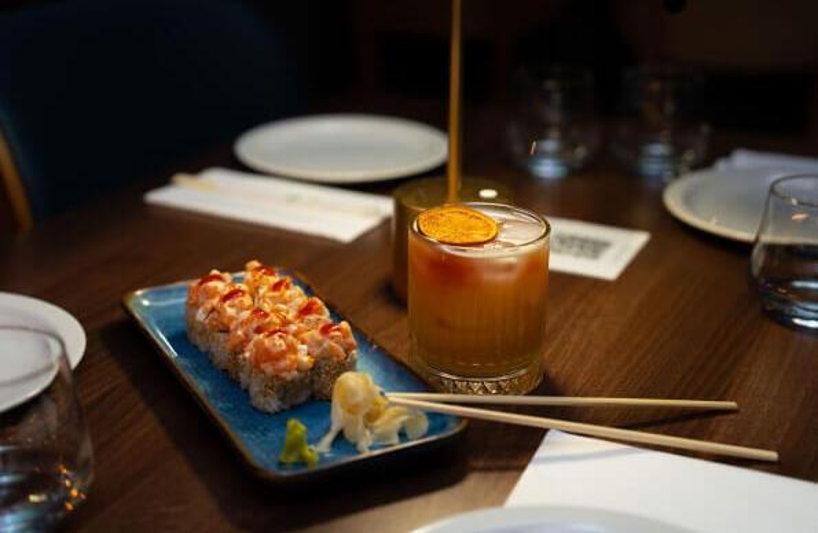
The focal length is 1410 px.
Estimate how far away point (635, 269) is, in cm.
103.5
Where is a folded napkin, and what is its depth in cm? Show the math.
Pixel: (277, 203)
Edges: (147, 193), (389, 214)
Apparent span = sqrt((389 - 147)**2 + (214 - 193)**2) = 243 px
Real span ~ 20.1 cm
Depth = focal length * real span / apparent span = 1410 * 20.1 / 243 = 116.6 cm
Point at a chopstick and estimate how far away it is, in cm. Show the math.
Pixel: (593, 430)
Edges: (389, 400), (777, 458)
Apparent span = sqrt((777 - 389)**2 + (458 - 400)**2) = 392 px
Real span ~ 21.9 cm
Depth = focal length * real span / apparent span = 1410 * 21.9 / 392 = 78.8 cm
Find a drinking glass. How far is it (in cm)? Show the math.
Pixel: (480, 305)
Edges: (465, 393), (501, 205)
Apparent span = sqrt((501 - 465)**2 + (393 - 205)**2) = 191 px
Real span ~ 11.3 cm
Depth = focal length * real span / apparent span = 1410 * 11.3 / 191 = 83.4 cm
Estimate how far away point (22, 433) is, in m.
0.708
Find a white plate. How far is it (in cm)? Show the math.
Pixel: (344, 147)
Edges: (234, 147), (446, 147)
Apparent span = 446 - 234 = 212 px
Real span ~ 20.1 cm
Depth = focal length * real span / apparent span = 1410 * 20.1 / 212 = 133.7 cm
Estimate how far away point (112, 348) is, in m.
0.897
